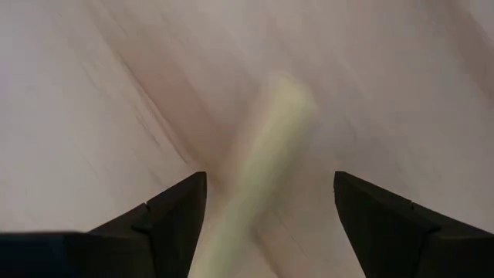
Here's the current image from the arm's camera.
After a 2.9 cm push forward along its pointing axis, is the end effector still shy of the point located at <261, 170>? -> Nope.
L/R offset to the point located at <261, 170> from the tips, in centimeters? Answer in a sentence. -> Seen from the wrist camera, the point located at <261, 170> is offset from the fingertips by 0.4 cm to the left.
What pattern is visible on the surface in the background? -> Diagonal streaks resembling wood grain
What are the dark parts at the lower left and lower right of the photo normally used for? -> Grasping objects
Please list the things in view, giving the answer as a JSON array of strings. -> ["pale yellow elongated object", "light brown surface", "two black gripper fingers"]
